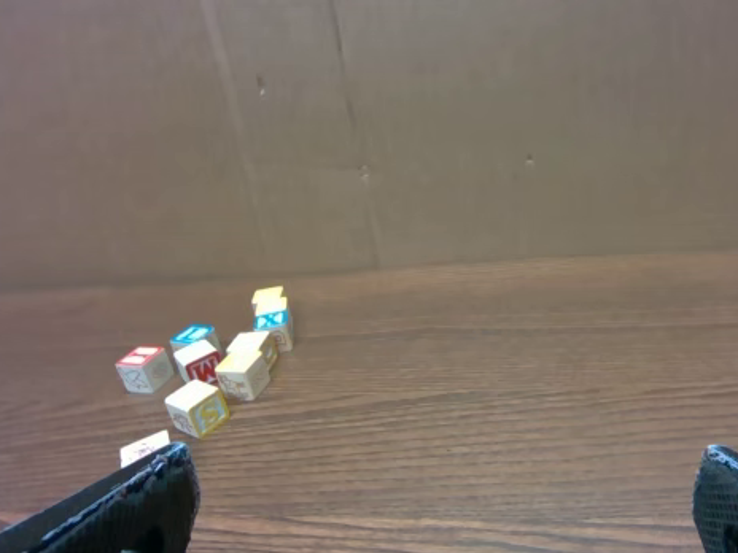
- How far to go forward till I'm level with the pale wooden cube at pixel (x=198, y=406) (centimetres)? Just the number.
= 24.2
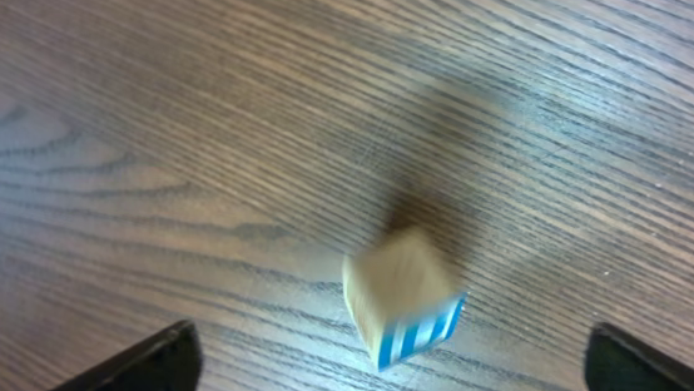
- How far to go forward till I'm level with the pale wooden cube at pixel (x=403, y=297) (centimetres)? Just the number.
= 3.5
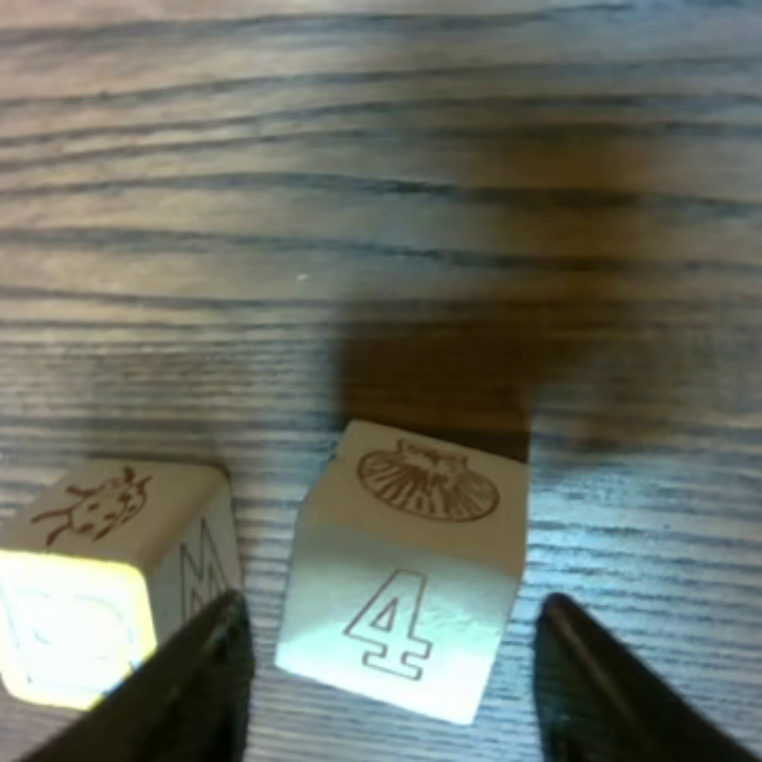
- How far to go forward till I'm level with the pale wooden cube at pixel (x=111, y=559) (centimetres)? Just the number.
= 0.7
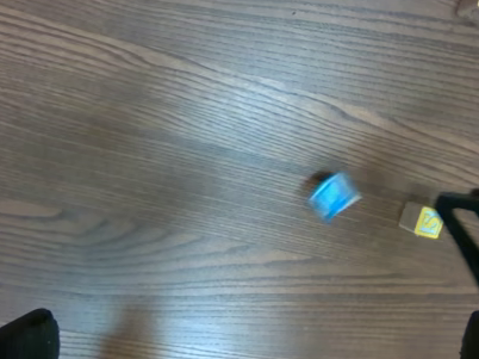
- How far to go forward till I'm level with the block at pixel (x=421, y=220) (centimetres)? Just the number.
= 27.4
